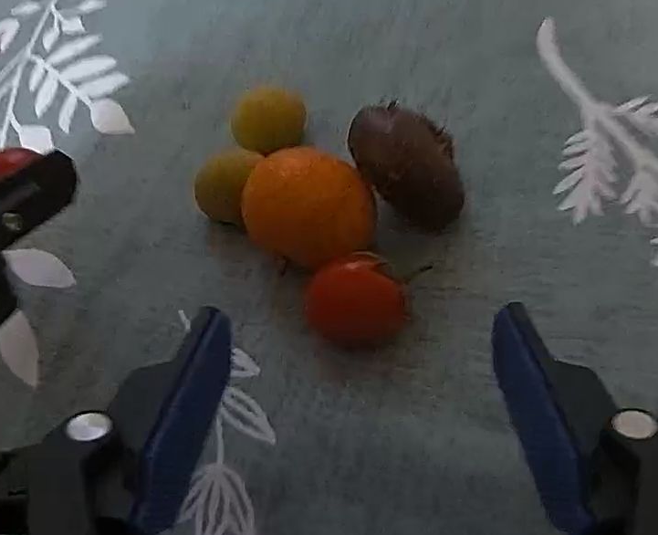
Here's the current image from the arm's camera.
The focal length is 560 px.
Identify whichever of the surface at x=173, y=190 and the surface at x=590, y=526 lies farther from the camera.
the surface at x=173, y=190
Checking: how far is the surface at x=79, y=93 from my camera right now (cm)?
26.4 cm
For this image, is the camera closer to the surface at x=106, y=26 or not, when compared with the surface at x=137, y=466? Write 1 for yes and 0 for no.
0
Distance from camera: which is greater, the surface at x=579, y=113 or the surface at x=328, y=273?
the surface at x=579, y=113
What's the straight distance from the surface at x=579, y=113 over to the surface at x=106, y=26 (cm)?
27.2 cm
